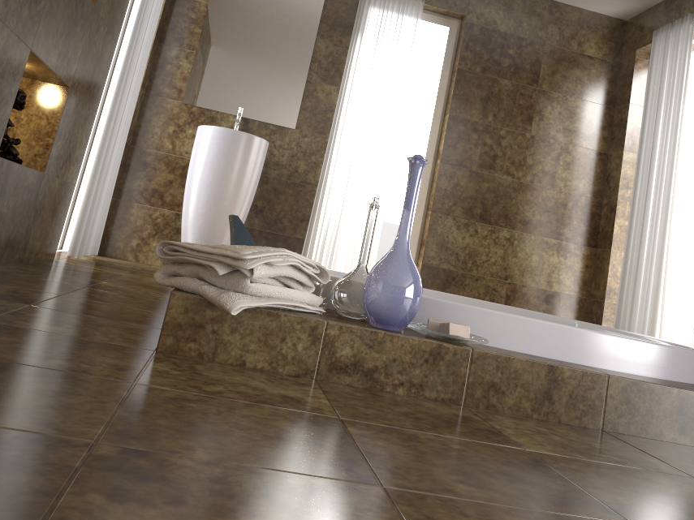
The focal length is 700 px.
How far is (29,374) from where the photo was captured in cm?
110

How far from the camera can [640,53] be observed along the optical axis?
4934 millimetres

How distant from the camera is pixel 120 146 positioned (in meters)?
3.96

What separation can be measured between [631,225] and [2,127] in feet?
12.5

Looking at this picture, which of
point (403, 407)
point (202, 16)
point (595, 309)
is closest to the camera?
point (403, 407)

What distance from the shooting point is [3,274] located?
234 cm

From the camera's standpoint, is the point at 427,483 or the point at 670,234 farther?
the point at 670,234

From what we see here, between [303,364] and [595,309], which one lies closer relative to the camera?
[303,364]

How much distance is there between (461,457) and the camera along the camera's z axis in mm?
1141

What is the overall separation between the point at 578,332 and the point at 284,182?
125 inches

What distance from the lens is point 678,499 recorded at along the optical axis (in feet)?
3.80

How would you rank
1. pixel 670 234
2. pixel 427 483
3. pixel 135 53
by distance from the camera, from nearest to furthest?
pixel 427 483 < pixel 135 53 < pixel 670 234

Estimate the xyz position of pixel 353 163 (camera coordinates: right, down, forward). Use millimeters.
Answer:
(43, -656, 4775)

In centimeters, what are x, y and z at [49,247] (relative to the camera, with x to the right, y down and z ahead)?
(-133, -6, 324)

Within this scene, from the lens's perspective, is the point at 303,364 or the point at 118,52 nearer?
the point at 303,364

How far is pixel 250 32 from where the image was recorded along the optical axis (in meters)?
4.66

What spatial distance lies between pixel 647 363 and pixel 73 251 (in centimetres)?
267

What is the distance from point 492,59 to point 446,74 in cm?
36

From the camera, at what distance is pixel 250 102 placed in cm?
468

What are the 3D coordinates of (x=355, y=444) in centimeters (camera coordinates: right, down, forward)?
(1, 26, 109)

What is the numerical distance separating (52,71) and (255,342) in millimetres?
1574

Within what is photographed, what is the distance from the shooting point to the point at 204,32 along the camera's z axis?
4.61 metres

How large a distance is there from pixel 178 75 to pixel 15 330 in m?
3.49
